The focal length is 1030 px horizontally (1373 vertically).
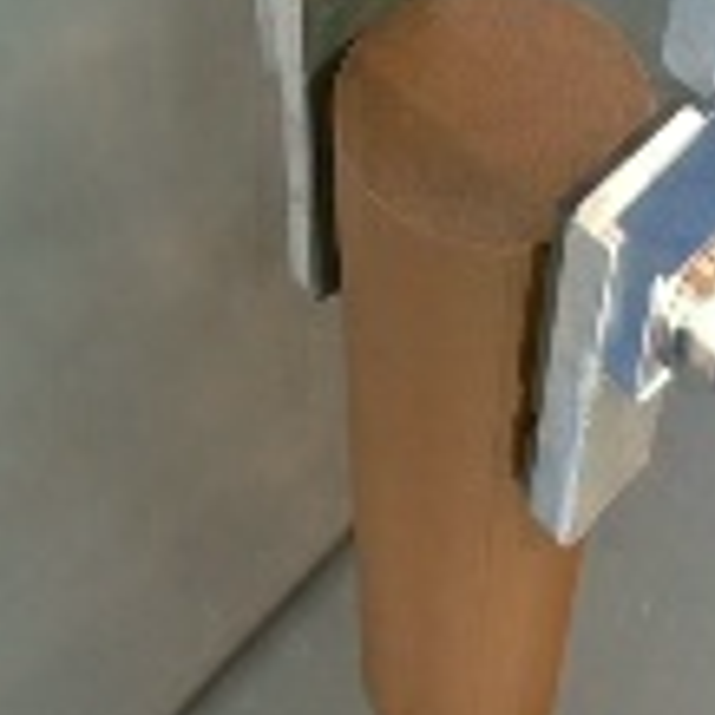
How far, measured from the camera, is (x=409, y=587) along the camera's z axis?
16.5 cm

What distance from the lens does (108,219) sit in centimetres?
32.2

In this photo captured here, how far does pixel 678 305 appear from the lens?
0.114m

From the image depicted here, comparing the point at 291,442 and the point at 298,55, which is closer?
the point at 298,55

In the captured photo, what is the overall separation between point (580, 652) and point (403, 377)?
21.2 cm

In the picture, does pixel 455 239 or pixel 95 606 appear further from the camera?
pixel 95 606

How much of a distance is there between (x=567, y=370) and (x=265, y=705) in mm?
229

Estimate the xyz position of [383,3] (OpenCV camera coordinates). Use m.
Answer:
(0.004, -0.037, 0.150)

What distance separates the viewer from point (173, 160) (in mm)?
333

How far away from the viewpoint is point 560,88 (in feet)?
0.464

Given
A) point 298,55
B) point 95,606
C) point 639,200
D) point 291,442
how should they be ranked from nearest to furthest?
point 639,200, point 298,55, point 95,606, point 291,442

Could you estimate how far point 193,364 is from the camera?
331 mm

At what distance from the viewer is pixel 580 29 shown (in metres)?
0.148

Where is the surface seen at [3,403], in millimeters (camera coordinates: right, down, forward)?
(-103, 11, 304)

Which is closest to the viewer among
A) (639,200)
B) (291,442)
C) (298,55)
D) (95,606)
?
(639,200)

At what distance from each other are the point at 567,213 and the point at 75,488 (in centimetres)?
22.1

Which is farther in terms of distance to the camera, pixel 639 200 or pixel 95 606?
pixel 95 606

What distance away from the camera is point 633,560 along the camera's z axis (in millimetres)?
345

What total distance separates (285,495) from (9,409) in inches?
3.53

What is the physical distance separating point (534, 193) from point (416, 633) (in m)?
0.066

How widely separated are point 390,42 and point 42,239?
0.192 metres

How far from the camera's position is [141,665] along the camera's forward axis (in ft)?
1.038

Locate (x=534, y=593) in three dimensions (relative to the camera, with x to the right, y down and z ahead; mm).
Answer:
(29, 29, 165)
